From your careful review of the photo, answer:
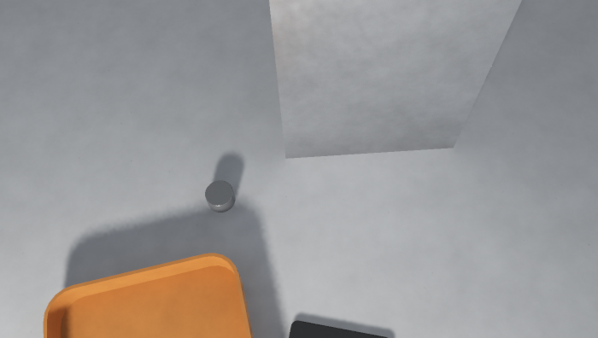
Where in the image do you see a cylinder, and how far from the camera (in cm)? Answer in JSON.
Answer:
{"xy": [219, 196], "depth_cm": 86.2}

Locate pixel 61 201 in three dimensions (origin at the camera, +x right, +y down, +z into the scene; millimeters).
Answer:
(-411, 55, 897)

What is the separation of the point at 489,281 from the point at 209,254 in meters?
0.426

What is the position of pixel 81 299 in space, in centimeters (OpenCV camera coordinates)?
(-33.9, 20.3, 81.5)

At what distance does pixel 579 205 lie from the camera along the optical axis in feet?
2.852

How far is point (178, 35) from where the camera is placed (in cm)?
106.3

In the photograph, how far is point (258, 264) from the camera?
0.837 meters

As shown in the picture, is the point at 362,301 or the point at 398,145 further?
the point at 398,145

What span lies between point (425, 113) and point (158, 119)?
48.0 cm

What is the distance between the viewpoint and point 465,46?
2.246 ft

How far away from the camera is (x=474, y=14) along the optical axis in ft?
2.075

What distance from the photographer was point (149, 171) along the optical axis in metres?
0.920

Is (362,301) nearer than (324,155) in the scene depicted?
Yes

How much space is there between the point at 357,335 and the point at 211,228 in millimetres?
287

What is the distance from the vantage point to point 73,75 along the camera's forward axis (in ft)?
3.356

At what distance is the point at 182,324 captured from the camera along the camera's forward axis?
794 mm

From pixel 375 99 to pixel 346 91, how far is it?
50 millimetres

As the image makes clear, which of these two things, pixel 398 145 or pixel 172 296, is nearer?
pixel 172 296
